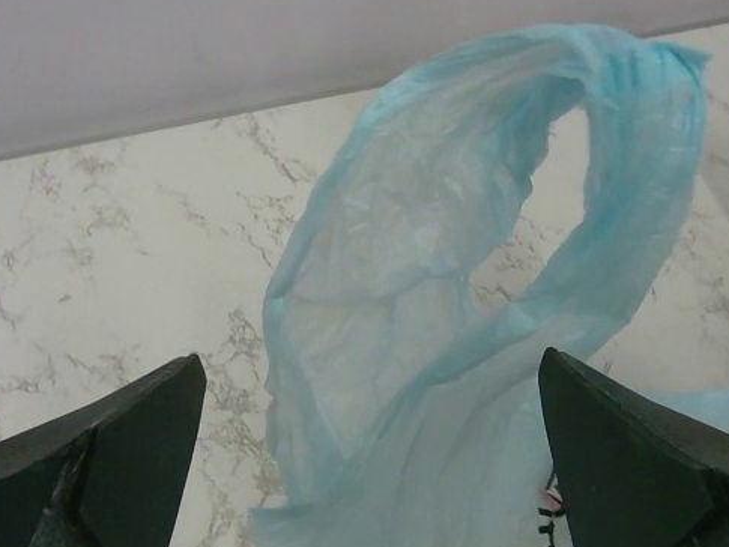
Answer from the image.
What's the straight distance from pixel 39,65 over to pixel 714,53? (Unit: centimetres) It's about 69.6 centimetres.
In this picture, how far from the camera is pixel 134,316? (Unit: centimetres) 50.5 centimetres.
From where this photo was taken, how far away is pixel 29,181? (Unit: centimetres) Pixel 29,181 sits about 57.7 centimetres away.
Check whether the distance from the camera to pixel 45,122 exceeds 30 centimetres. Yes.
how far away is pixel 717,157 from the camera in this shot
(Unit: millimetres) I'd say 584 millimetres.
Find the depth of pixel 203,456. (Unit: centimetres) 44.7 centimetres, roughly.
